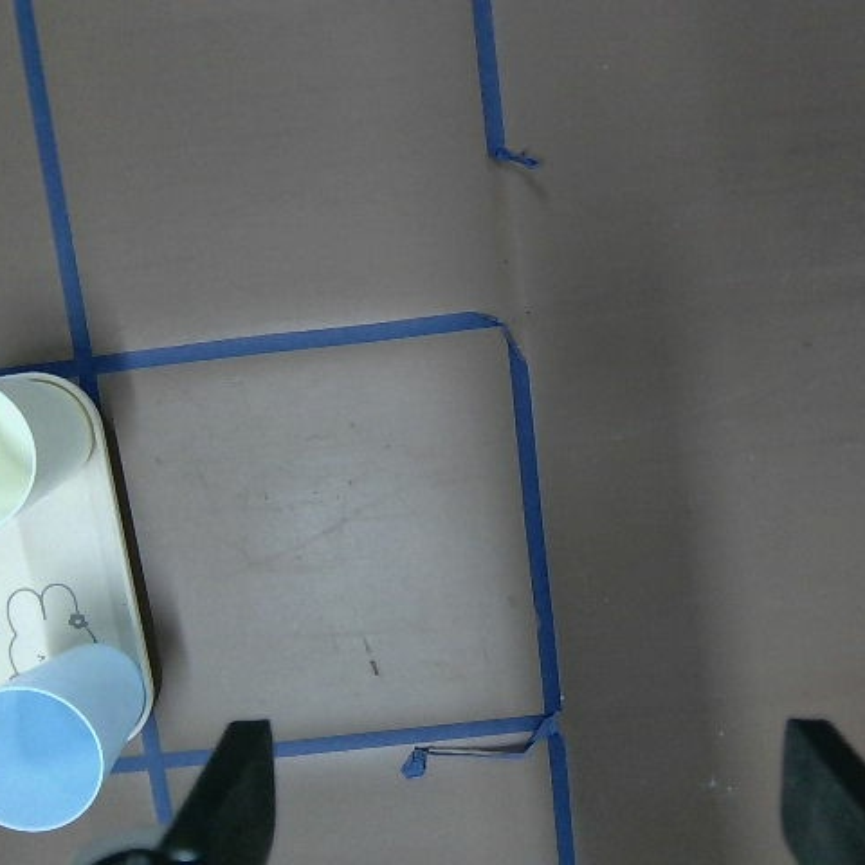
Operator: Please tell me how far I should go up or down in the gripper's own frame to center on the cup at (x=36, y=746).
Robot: 149 millimetres down
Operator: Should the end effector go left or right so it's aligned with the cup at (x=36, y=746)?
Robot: Left
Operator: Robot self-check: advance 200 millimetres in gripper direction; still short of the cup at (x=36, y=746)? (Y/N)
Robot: Y
